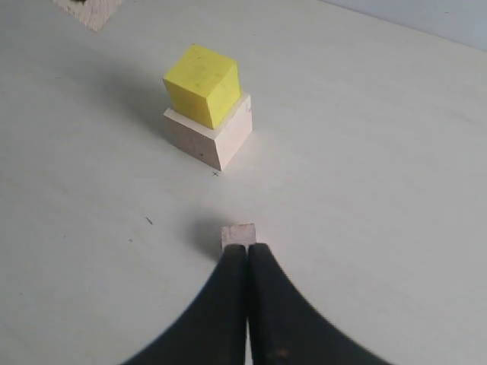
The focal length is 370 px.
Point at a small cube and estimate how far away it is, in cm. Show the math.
Position in the image: (238, 233)
Endpoints: (221, 237), (255, 235)
Apparent span = √((255 - 221)² + (237 - 235)²) = 34 px
Real span ≈ 4.0 cm
Depth = focal length × real span / apparent span = 370 × 4.0 / 34 = 43.5 cm
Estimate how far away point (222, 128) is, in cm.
45.0
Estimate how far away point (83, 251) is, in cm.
47.0
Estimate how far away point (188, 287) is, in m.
0.440
